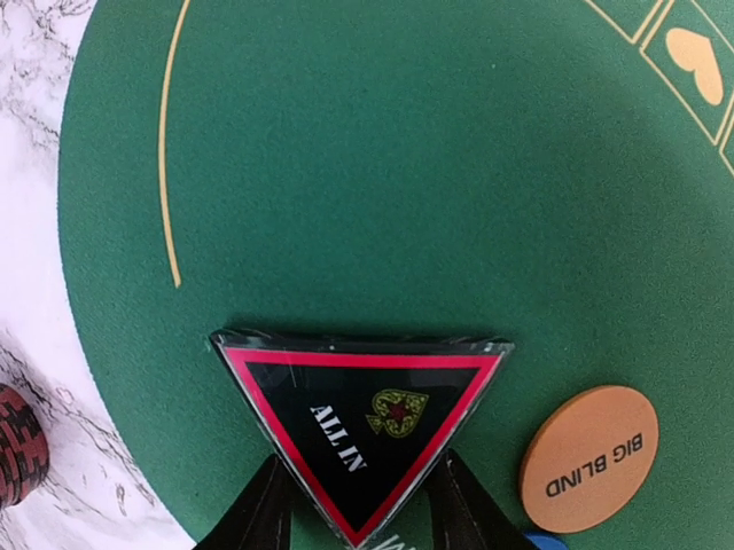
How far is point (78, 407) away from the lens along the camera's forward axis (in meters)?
0.096

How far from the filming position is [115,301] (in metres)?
0.093

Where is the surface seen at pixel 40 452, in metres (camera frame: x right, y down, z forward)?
(-0.104, 0.059, 0.091)

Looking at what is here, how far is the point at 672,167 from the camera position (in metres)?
0.092

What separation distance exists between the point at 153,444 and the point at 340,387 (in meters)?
0.060

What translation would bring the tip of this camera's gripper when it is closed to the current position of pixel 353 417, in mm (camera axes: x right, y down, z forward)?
(-2, -20, -12)

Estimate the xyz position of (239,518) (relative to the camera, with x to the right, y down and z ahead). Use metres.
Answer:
(-0.023, 0.047, 0.063)

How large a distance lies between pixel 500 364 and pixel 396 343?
0.024 metres

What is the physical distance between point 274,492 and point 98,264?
2.95 inches

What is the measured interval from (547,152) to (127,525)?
170 millimetres

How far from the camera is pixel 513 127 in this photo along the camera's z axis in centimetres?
9.2

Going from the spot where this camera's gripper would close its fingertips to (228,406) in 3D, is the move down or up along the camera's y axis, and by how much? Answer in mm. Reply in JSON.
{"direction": "up", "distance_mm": 18}

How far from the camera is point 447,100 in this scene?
0.091 meters

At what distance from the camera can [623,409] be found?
0.298 feet

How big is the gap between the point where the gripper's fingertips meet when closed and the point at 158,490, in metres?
0.061

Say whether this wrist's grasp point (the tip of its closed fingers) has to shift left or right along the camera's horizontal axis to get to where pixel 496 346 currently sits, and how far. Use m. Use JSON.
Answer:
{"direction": "right", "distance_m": 0.030}

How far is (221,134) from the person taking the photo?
0.092m

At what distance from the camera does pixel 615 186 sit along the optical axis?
92 mm

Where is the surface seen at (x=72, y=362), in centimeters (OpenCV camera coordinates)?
(-8.5, 2.7, 9.5)

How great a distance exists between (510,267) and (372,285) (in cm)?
3.5

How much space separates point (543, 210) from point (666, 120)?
0.195ft

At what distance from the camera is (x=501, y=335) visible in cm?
9.3
